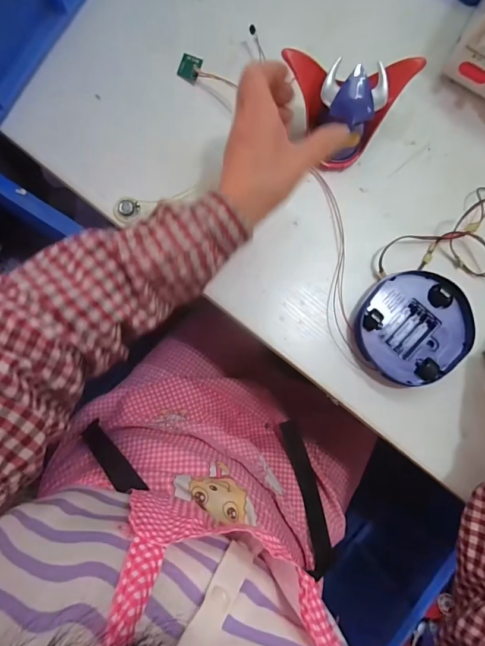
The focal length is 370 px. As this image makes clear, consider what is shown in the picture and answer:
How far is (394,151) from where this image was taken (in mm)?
406

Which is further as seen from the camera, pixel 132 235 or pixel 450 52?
pixel 450 52

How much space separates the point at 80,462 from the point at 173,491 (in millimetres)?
147

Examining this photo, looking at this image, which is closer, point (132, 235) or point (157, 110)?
point (132, 235)

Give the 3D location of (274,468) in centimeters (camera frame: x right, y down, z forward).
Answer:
(4.6, 20.6, 52.9)

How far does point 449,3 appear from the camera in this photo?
0.420 meters

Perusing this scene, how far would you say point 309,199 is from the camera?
39.3 centimetres

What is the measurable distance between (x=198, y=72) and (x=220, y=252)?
0.765 feet

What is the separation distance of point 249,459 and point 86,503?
10.94 inches

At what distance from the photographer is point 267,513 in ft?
1.327

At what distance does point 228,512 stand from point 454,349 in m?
0.272

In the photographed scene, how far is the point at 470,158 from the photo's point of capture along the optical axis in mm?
411

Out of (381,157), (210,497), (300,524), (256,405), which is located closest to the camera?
(210,497)

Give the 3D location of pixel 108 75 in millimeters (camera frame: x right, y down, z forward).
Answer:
(-142, -262, 390)

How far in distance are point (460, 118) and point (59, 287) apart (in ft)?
1.473

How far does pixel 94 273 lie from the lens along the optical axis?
0.260 meters

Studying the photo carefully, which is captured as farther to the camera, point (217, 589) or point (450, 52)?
point (450, 52)

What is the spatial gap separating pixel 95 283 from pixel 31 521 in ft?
0.490

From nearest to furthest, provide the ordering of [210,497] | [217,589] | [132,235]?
[217,589] < [132,235] < [210,497]

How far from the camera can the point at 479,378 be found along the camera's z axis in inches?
15.40

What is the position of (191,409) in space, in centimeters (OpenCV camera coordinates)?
(-7.1, 11.8, 51.1)

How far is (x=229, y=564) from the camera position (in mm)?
262

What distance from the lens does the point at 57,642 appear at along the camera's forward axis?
15.0 centimetres
